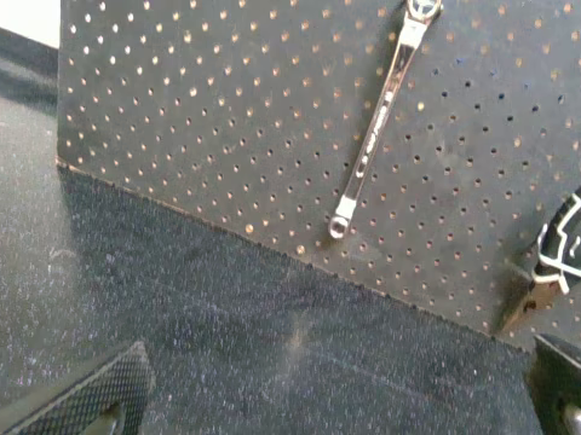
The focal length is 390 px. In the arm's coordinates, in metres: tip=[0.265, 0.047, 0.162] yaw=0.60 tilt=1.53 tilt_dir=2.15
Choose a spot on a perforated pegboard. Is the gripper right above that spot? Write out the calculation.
Perforated pegboard: pixel (220, 91)
Spot straight below the gripper: below the picture
Error right in the picture: about -0.105 m
Error up in the picture: about 0.263 m
Picture right, in the arm's axes = (cos(yaw), sin(yaw)) = (cos(0.60), sin(0.60)) = (0.825, 0.565)
Picture up, in the arm's axes = (-sin(yaw), cos(yaw)) = (-0.565, 0.825)
Move = error right * picture right + error up * picture up = -0.105 * (0.825, 0.565) + 0.263 * (-0.565, 0.825) = (-0.235, 0.158) m
New position = tip + move = (0.265, 0.047) + (-0.235, 0.158) = (0.030, 0.205) m
Distance to move = sqrt((-0.235)^2 + 0.158^2) = 0.283 m
Lined up (within 0.02 m)? 0.283 >= 0.02, so no
